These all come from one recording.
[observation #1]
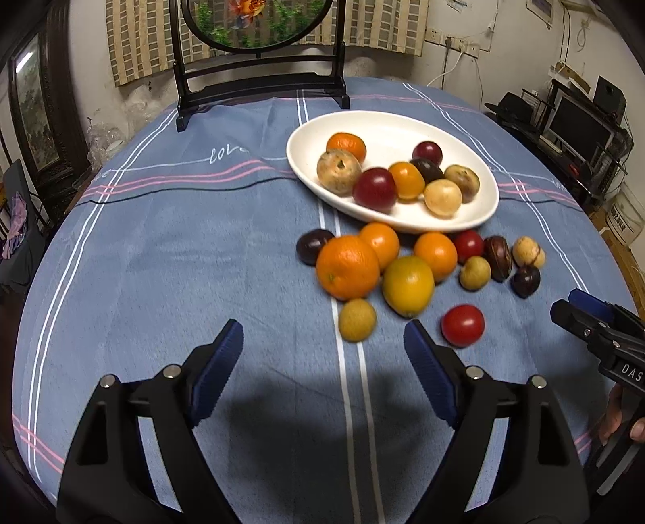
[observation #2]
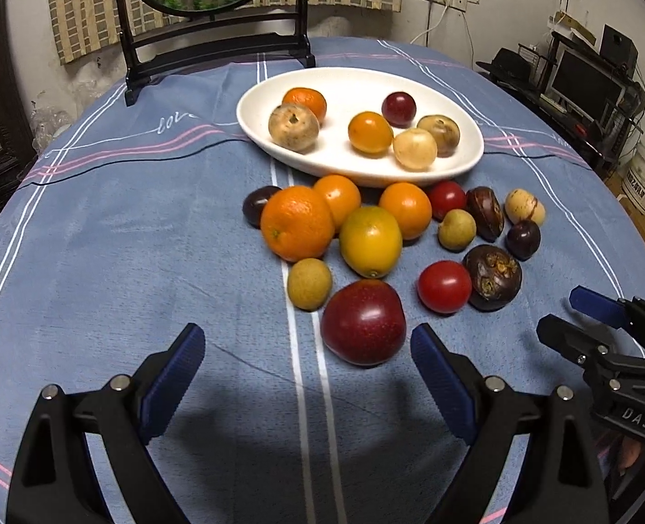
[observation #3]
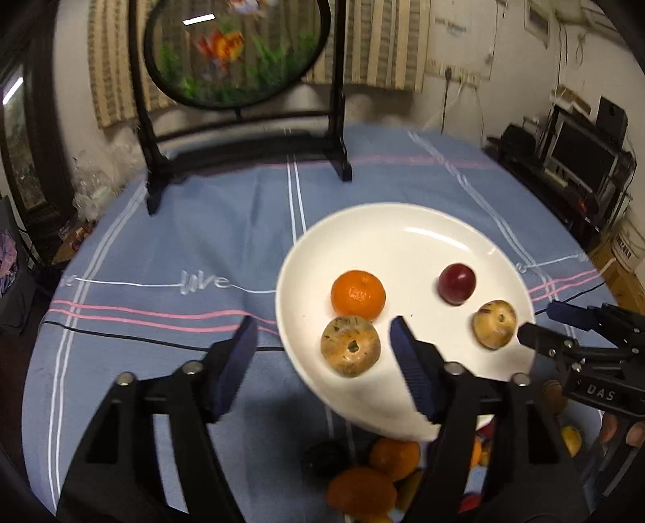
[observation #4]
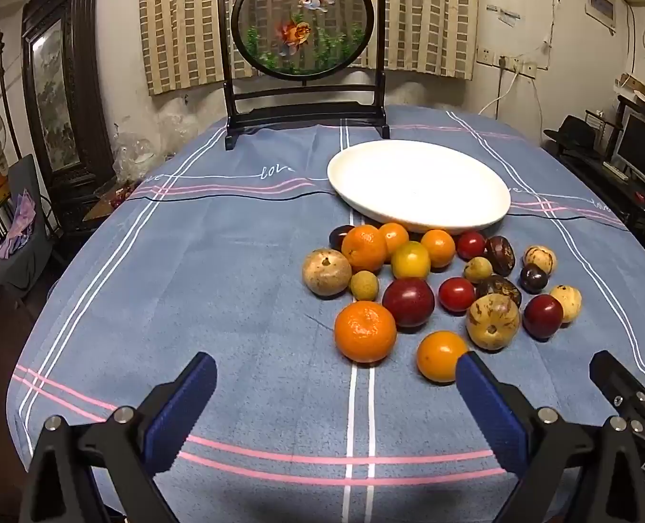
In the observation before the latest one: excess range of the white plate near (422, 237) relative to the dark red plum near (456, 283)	7.5cm
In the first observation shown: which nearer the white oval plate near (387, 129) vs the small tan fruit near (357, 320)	the small tan fruit
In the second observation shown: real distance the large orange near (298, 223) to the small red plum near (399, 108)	19.8cm
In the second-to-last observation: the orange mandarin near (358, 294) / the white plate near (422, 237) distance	14.1cm
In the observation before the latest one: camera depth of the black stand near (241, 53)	27.1cm
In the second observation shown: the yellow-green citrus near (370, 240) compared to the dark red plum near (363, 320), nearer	the dark red plum
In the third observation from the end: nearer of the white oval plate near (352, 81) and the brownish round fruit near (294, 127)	the brownish round fruit
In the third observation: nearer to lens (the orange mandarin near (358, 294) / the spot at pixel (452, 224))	the orange mandarin near (358, 294)
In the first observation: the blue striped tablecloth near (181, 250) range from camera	20.0cm
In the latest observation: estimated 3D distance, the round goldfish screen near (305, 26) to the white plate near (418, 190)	44.3cm
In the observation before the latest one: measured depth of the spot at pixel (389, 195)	36.3cm
